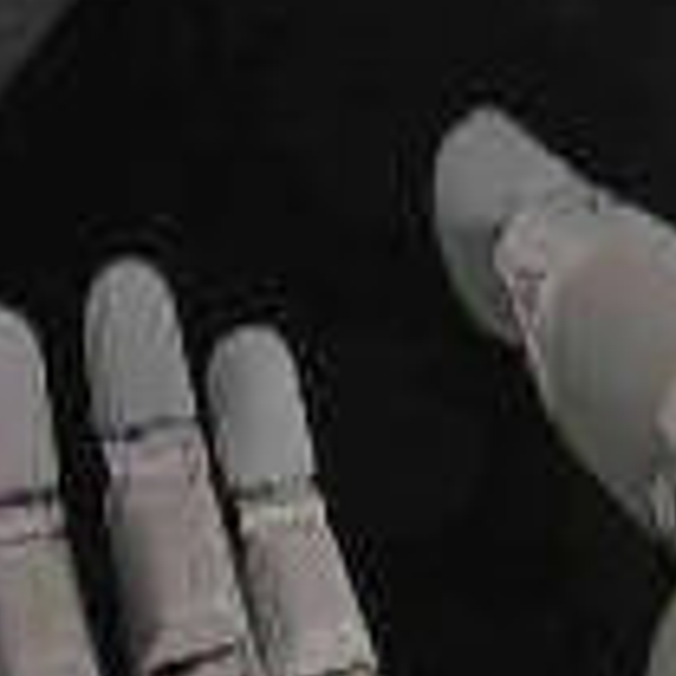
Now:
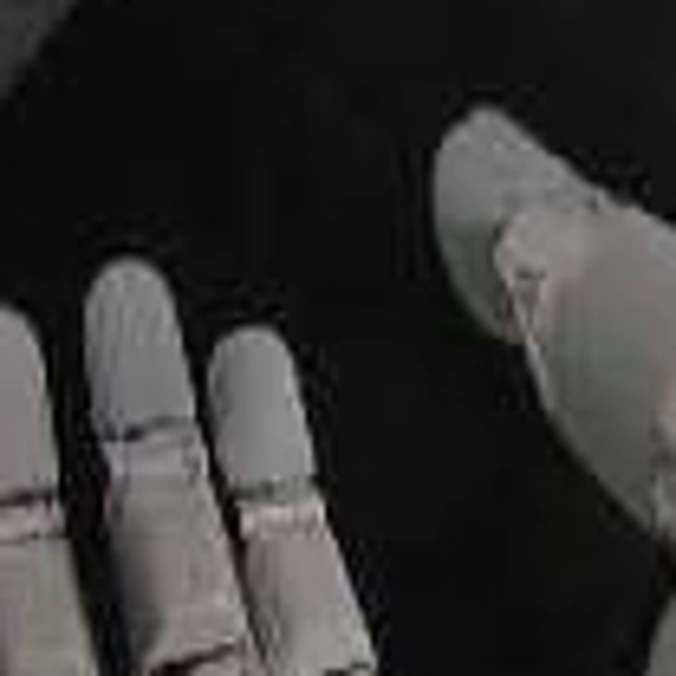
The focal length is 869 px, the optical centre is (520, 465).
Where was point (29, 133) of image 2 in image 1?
[24, 133]
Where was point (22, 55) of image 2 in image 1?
[18, 55]
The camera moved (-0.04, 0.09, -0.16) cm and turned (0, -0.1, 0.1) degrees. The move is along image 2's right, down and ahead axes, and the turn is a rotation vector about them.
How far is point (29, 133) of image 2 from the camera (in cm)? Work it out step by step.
In image 1: (24, 133)
Lens distortion: too large to triangulate
Estimated depth: about 25.4 cm
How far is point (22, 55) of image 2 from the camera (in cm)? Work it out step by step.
In image 1: (18, 55)
Lens distortion: too large to triangulate
Estimated depth: about 24.6 cm
